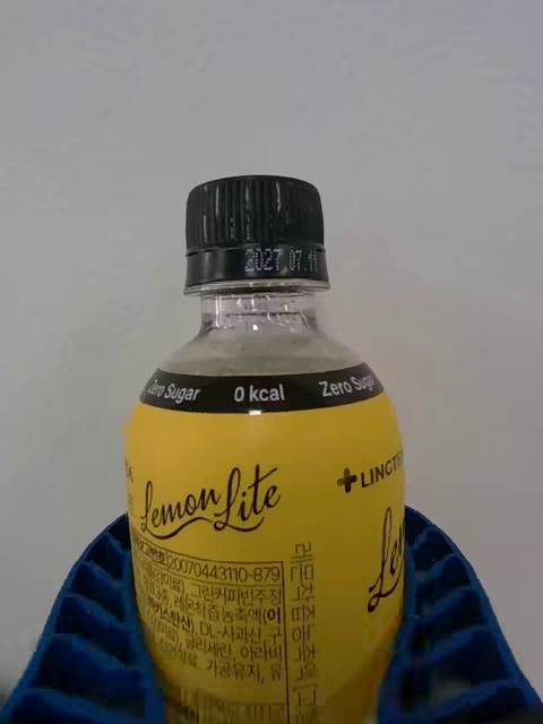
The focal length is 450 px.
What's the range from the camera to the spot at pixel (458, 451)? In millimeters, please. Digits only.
190

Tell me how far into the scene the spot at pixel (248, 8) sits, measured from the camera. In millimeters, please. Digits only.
170

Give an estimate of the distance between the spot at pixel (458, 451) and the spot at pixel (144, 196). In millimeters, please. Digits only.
172

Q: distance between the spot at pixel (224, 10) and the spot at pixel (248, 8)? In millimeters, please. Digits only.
9

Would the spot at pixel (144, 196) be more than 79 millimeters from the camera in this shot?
Yes.

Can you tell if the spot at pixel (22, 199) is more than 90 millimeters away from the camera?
Yes.

